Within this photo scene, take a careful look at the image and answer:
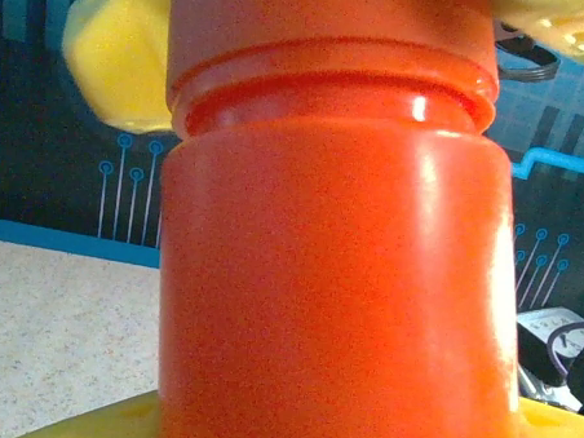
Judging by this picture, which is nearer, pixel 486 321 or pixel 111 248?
pixel 486 321

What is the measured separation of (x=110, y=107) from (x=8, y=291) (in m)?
0.495

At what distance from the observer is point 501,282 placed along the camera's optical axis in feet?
0.204

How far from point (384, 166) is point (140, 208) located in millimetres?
639

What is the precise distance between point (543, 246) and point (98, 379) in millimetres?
597

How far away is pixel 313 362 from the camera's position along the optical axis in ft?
0.173

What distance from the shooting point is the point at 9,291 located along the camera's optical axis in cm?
52.1

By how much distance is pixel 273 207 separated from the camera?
0.055 m

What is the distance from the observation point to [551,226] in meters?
0.688

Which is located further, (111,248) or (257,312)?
(111,248)

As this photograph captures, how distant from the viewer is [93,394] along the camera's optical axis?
421 millimetres

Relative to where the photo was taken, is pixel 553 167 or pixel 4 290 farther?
pixel 553 167

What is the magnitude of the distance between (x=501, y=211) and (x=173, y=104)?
46 mm

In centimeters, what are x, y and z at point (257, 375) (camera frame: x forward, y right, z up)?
(5.4, -0.4, -1.7)

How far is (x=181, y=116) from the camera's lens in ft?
0.229

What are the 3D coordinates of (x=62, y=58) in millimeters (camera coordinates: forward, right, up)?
(588, -256, 180)

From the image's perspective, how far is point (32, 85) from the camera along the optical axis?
59.8 centimetres

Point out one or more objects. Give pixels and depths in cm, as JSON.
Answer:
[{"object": "bottle", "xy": [332, 288], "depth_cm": 5.3}]
